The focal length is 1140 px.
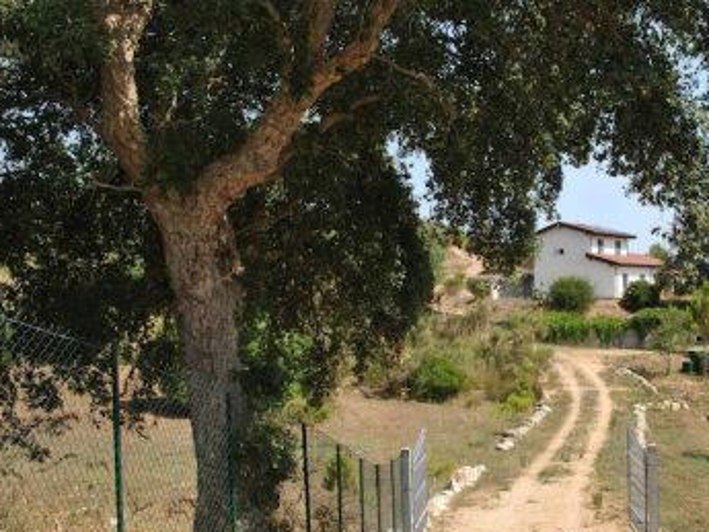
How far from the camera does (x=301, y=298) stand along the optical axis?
16.7 meters

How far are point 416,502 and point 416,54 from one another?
33.8 feet

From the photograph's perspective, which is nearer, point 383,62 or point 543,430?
point 383,62

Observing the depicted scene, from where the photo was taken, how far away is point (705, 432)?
129 ft

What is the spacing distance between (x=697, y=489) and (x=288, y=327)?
14959 millimetres

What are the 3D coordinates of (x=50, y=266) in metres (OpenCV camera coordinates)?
(-3.78, 0.01, 14.69)

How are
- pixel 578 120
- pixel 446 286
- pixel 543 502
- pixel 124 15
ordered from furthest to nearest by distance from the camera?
1. pixel 446 286
2. pixel 543 502
3. pixel 578 120
4. pixel 124 15

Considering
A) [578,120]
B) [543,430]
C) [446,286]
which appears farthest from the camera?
[446,286]

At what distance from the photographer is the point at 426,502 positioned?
24.4 metres

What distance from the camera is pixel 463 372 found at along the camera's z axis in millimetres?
46833

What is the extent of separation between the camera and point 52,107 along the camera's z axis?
14008 mm

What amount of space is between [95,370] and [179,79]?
3252 mm

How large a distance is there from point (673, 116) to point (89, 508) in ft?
25.1

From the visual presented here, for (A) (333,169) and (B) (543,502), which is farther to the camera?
(B) (543,502)

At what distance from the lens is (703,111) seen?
11.9m

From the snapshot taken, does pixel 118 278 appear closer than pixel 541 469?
Yes

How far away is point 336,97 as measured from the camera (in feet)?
47.5

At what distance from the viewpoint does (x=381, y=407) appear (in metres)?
41.9

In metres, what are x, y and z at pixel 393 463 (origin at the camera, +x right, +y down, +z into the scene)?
(0.63, 3.18, 18.32)

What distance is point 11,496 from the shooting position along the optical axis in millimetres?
10327

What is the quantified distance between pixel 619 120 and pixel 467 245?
501cm

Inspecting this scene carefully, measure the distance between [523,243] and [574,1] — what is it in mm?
5464

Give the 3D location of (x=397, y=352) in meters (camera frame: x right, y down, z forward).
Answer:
(0.68, 1.35, 17.84)
